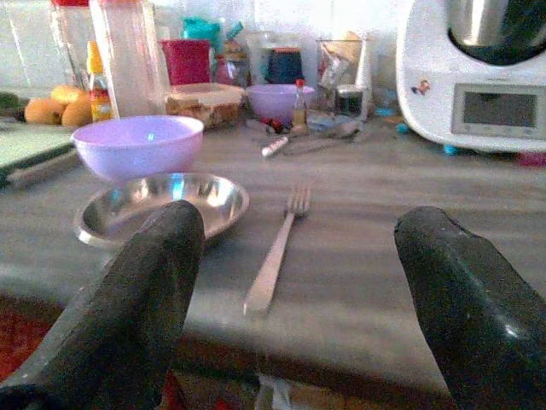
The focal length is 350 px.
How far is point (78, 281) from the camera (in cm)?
25.0
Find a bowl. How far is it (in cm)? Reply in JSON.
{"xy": [122, 149], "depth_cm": 34.4}
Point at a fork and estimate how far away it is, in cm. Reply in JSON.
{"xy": [258, 298], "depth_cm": 22.8}
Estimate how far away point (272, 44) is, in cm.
74.4
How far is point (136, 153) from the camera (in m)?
0.346
